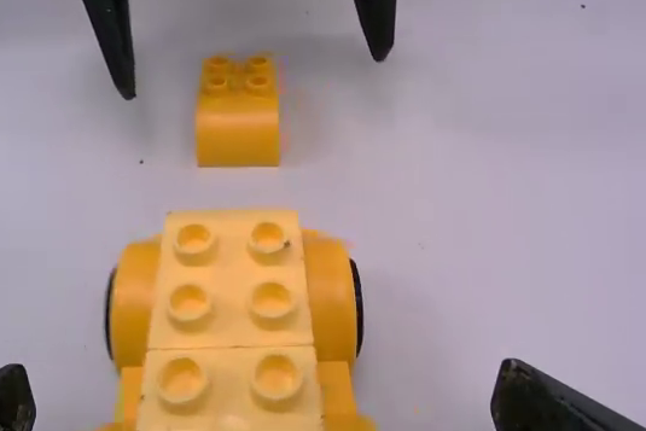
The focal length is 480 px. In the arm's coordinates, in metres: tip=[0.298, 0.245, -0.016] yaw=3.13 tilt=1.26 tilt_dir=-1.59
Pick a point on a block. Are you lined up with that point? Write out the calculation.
Block: pixel (238, 122)
Where the gripper would land, going straight down: (264, 389)
Gap right in the picture ≈ -0.009 m
Gap up in the picture ≈ 0.106 m
Picture right, in the arm's axes = (cos(yaw), sin(yaw)) = (cos(3.13), sin(3.13)) = (-1.000, 0.012)
Picture up, in the arm's axes = (-sin(yaw), cos(yaw)) = (-0.012, -1.000)
Move = gap right * picture right + gap up * picture up = -0.009 * (-1.000, 0.012) + 0.106 * (-0.012, -1.000) = (0.008, -0.106) m
Target = tip + move = (0.298, 0.245) + (0.008, -0.106) = (0.306, 0.139) m
Length of the move = sqrt(0.008^2 + (-0.106)^2) = 0.106 m
Lined up (within 0.02 m)? 0.106 >= 0.02, so no
